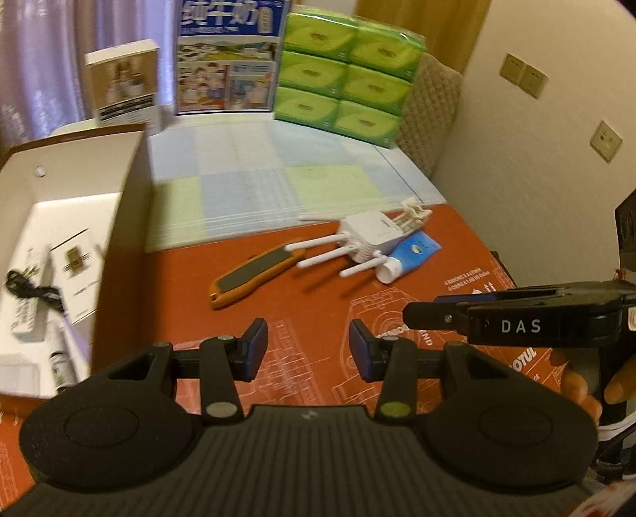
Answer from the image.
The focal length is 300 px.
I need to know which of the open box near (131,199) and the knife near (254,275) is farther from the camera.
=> knife
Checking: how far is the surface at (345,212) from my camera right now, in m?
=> 0.456
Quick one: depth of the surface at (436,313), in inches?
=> 6.7
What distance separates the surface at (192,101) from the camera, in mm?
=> 553
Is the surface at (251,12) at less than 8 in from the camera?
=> No
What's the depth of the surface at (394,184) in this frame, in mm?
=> 533
